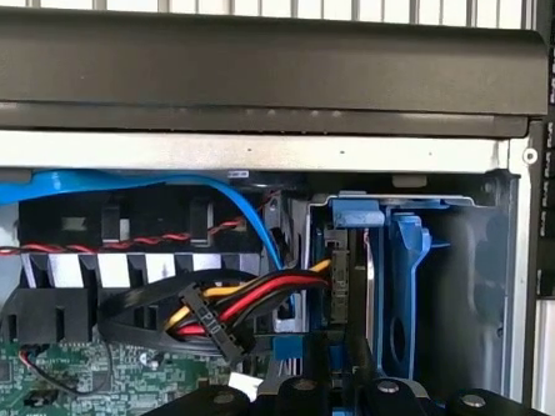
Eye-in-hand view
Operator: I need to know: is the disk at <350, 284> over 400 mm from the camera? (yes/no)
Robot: no
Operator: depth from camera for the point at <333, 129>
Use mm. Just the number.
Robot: 149
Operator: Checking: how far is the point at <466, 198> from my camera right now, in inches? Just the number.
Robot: 6.6
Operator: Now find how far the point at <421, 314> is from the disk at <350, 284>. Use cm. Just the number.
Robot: 8.2
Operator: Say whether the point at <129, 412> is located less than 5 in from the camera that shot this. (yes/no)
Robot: no
